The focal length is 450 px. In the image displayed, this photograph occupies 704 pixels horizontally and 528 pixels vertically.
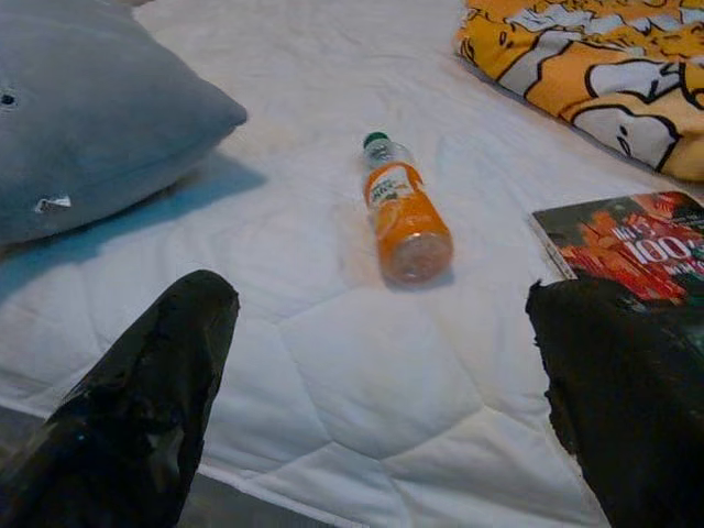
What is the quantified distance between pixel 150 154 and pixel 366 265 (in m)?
0.200

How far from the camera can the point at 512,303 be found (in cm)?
33.3

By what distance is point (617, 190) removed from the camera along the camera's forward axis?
1.367 ft

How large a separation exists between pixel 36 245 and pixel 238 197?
0.178m

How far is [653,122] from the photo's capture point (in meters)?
0.416

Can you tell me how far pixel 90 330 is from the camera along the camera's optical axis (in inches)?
13.72

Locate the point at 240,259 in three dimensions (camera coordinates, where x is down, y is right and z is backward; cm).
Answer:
(0.0, -9.3, -37.6)

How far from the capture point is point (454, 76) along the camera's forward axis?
0.638 m

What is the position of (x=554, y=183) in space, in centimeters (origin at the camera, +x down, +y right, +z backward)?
(-7.4, 19.7, -43.3)

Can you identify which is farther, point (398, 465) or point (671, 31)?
point (671, 31)

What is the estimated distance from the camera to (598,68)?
502 millimetres

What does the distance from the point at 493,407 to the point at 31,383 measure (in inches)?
13.58

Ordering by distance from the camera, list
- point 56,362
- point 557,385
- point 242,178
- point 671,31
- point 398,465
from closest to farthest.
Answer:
point 557,385, point 398,465, point 56,362, point 242,178, point 671,31

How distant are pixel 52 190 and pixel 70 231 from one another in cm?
7.0

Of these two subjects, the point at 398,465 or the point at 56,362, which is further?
the point at 56,362

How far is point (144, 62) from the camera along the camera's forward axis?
1.235 feet

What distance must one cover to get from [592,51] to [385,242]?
0.410m

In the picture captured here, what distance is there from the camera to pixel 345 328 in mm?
329

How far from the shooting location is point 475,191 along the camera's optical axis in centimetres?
42.8

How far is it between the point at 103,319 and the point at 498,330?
0.990 feet

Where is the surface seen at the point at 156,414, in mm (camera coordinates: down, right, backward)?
(22, -28, -63)

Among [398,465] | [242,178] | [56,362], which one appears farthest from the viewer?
[242,178]
